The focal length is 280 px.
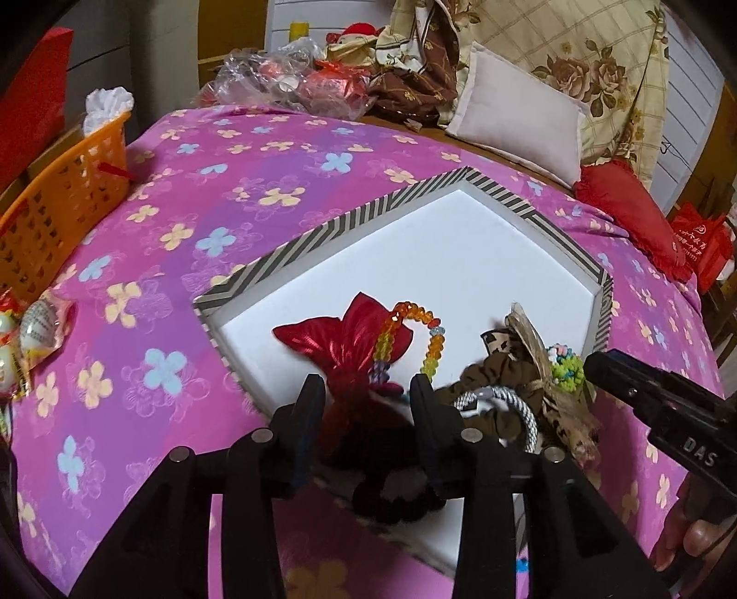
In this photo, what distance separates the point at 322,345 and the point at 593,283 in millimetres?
309

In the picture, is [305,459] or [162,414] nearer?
[305,459]

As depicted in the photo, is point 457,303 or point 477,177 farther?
point 477,177

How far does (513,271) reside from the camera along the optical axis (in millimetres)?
252

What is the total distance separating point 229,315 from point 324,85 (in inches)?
25.13

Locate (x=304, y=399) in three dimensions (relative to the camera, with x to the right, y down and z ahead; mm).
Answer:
(-23, 33, 97)

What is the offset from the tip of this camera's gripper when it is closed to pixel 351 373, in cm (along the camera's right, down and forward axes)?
(-0.9, 0.0, 2.0)

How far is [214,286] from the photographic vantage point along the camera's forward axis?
5.90 inches

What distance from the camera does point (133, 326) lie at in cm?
16.2

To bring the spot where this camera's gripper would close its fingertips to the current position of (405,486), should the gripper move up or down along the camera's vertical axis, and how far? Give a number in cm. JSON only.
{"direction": "down", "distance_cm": 5.7}

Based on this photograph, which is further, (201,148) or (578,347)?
(201,148)

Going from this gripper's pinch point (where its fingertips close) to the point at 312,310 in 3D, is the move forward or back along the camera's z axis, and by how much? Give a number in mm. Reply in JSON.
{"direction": "forward", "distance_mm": 62}

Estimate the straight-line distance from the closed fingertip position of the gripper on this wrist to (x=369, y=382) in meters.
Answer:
0.017

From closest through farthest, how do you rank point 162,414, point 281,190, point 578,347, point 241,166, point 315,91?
point 162,414 < point 578,347 < point 281,190 < point 241,166 < point 315,91

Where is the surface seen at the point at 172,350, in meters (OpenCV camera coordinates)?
(-0.137, 0.029, 0.162)

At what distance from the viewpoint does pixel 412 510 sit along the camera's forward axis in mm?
115

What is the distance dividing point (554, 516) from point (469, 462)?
0.031m

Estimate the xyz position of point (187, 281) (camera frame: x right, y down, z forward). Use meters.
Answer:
(-0.147, -0.022, 0.194)

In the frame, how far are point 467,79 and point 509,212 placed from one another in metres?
0.600

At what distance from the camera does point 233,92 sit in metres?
0.439

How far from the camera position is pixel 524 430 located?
135mm

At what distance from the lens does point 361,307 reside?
16.9cm

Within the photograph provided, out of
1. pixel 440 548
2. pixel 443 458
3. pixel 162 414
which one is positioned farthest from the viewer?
pixel 162 414

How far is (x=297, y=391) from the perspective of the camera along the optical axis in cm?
16.0

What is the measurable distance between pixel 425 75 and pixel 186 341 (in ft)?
2.524

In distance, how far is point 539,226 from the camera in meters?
0.277

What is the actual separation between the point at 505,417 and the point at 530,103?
82.5cm
